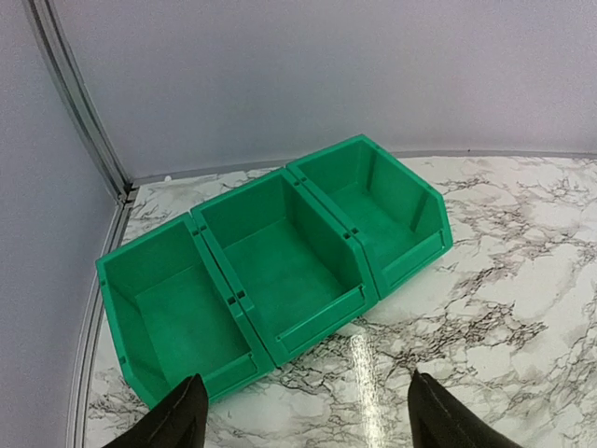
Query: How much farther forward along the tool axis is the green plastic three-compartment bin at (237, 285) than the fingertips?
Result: Around 0.161 meters to go.
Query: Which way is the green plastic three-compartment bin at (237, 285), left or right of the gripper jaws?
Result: Left, I think.
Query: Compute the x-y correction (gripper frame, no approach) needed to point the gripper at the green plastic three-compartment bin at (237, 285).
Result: Go 0.060 meters to the left and 0.067 meters down.
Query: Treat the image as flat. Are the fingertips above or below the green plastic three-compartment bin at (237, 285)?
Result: In the image, the fingertips are below the green plastic three-compartment bin at (237, 285).
